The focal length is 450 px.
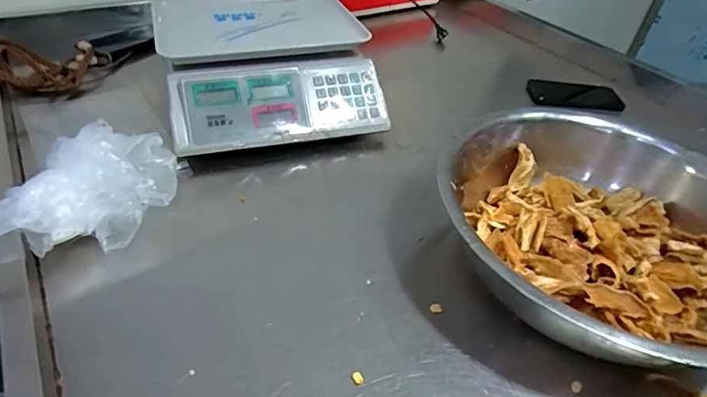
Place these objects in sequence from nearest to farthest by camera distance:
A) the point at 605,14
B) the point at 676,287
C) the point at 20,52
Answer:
the point at 676,287
the point at 20,52
the point at 605,14

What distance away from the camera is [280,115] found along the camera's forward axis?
0.558 meters

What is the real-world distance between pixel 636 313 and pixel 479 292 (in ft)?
0.463

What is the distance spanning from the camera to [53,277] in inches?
17.31

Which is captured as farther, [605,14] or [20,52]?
[605,14]

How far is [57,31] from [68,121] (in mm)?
152

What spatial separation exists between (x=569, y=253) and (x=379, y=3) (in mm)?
562

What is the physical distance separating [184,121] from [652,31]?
150.2cm

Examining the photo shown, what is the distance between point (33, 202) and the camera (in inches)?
15.18

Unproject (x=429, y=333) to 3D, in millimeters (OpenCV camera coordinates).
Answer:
(72, 130, 451)

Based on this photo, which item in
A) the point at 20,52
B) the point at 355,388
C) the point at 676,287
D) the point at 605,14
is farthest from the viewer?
the point at 605,14

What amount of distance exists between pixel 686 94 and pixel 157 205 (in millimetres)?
811

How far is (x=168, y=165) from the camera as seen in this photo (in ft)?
1.652

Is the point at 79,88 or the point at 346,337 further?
the point at 79,88

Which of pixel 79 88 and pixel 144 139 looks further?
pixel 79 88

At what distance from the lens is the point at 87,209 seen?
41.3cm

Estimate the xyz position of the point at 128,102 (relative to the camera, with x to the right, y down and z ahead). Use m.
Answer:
(-0.285, -0.122, 0.549)

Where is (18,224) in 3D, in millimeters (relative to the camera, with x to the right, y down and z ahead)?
(-293, 23, 377)

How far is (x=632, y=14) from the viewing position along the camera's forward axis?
4.518ft

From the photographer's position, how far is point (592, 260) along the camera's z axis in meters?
0.465

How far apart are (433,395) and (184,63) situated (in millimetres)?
444

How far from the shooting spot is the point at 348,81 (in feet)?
1.955

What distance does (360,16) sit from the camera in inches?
31.97
